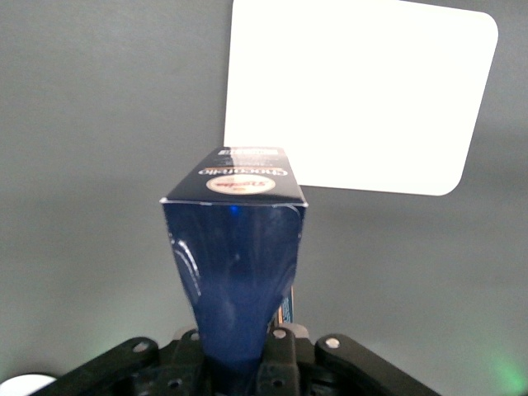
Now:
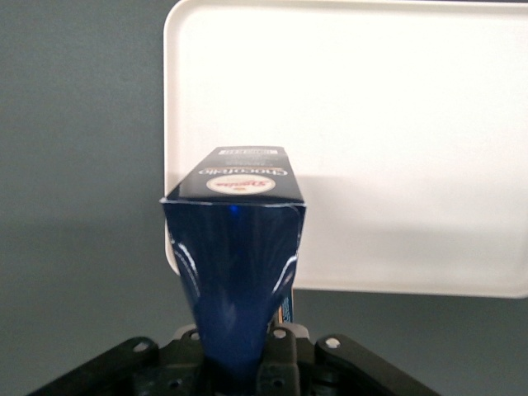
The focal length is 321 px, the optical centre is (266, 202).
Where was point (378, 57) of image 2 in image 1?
[349, 33]
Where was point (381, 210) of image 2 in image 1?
[343, 132]
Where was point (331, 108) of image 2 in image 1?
[318, 63]
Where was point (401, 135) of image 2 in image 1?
[359, 84]
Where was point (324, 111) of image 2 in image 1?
[313, 64]
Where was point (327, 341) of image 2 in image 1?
on the gripper
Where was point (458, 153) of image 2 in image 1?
[392, 99]
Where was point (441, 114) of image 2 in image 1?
[384, 73]
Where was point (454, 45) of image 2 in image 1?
[395, 30]
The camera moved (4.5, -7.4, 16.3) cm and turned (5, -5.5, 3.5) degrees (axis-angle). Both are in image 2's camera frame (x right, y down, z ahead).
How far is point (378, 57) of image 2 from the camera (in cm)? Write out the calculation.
In image 1: (349, 33)
Lens distortion: small
With the camera's turn undone = (349, 33) rotated by (-5, 5.5, -3.5) degrees = (369, 58)
Parallax in x = 369 - 378 = -9 px, too small to triangulate
Depth by eye ~ 25.6 cm
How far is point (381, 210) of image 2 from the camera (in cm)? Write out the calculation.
In image 1: (343, 132)
Lens distortion: small
With the camera's turn undone = (343, 132) rotated by (-5, 5.5, -3.5) degrees = (371, 154)
Parallax in y = 154 - 210 = -56 px
Pixels from centre = 154 - 202 = -48 px
Depth = (focal length * move down - pixels from centre * move ahead) / parallax = (321 * (-7.4) - (-48) * 16.3) / (-56) = (-2375.4 - (-782.4)) / (-56) = -1593 / (-56) = 28.4 cm
